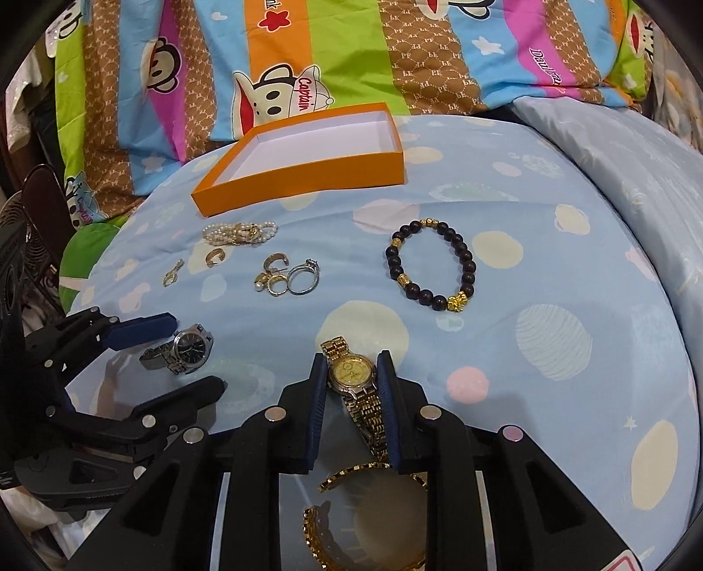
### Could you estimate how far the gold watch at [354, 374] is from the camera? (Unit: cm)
11.8 centimeters

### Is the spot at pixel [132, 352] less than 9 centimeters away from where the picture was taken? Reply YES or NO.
NO

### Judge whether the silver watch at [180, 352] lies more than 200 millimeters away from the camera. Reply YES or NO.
NO

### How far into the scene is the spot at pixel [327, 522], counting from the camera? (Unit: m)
0.086 meters

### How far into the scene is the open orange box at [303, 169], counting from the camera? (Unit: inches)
8.2 inches

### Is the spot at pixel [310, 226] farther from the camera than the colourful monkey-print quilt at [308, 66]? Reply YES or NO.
NO

